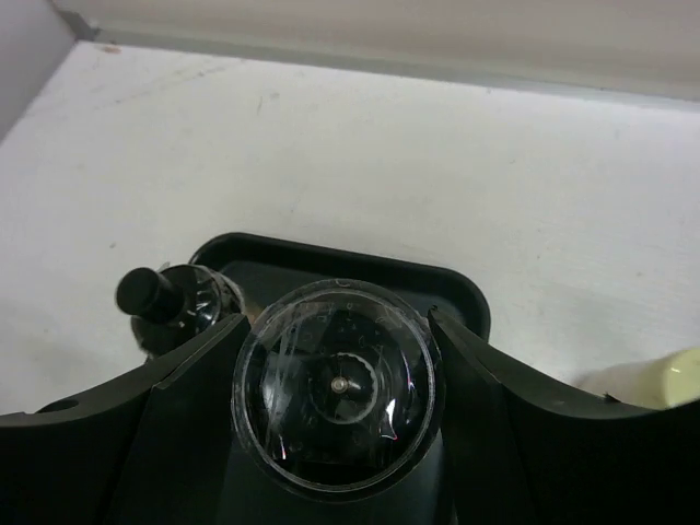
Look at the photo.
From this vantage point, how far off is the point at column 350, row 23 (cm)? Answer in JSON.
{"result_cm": 42.9}
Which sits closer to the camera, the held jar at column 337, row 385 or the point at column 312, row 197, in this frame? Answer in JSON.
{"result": "held jar at column 337, row 385"}
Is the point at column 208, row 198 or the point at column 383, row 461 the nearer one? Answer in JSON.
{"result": "point at column 383, row 461"}
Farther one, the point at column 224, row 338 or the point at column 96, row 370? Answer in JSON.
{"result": "point at column 96, row 370"}
